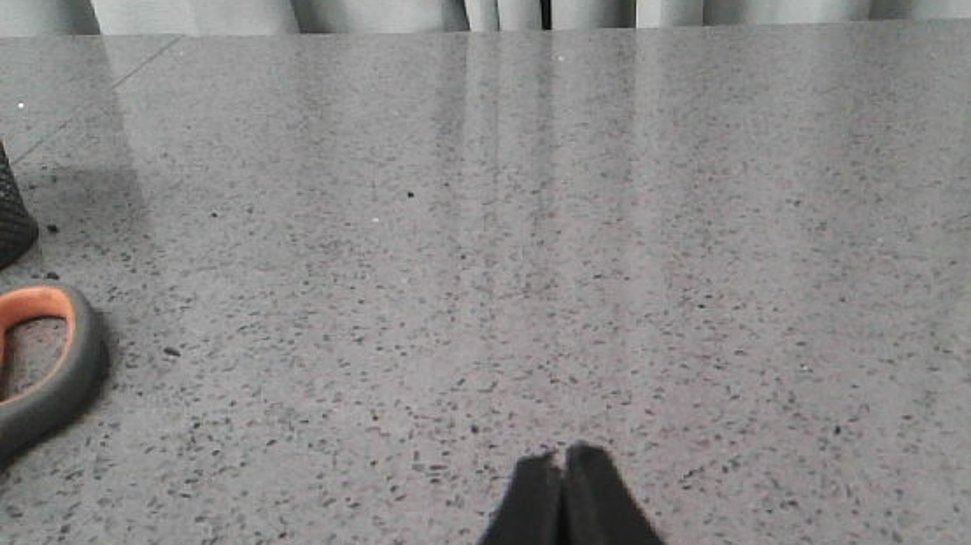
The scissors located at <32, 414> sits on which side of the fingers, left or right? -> left
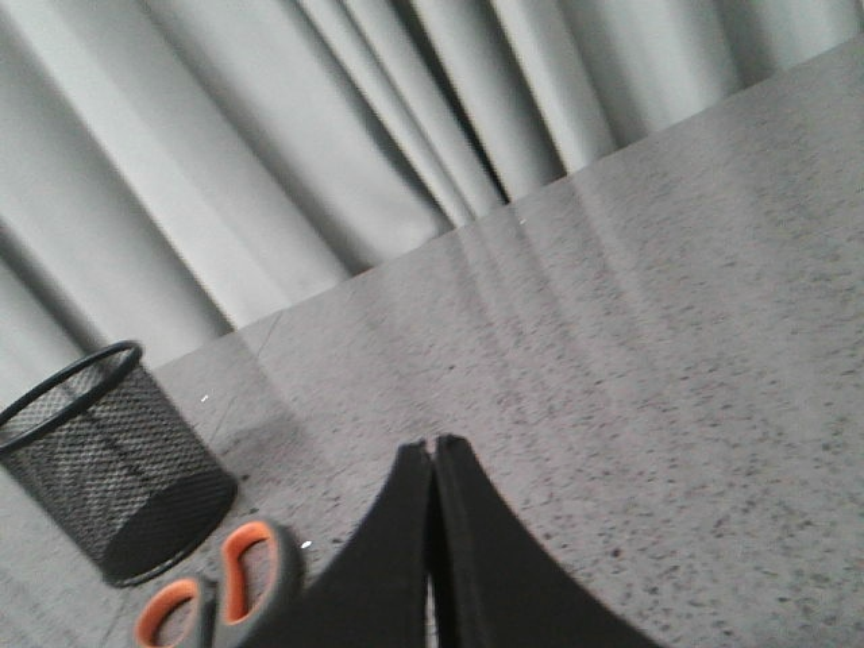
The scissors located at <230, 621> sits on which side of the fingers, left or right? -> left
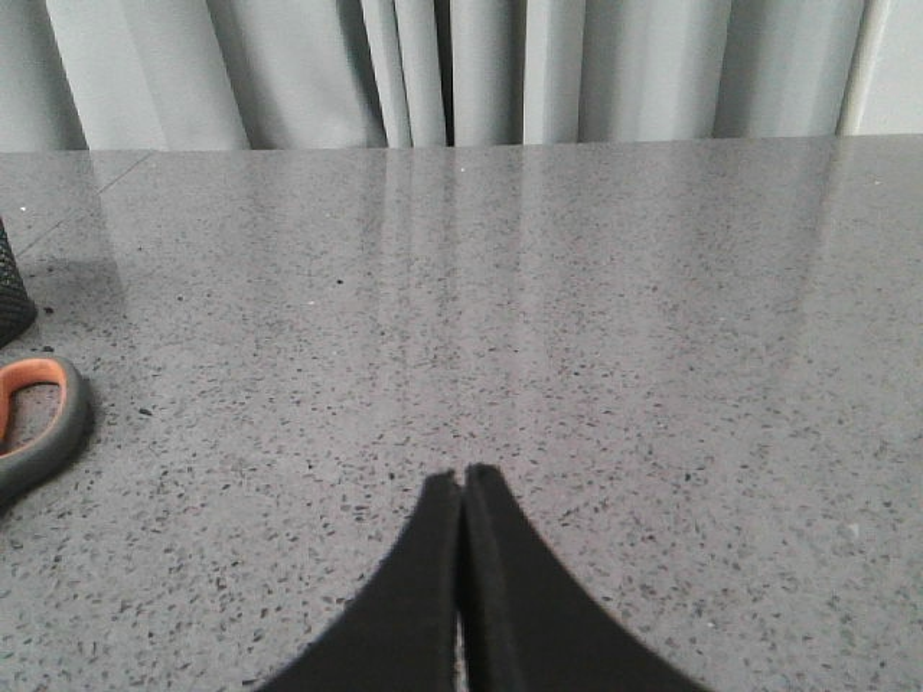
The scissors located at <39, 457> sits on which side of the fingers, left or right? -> left
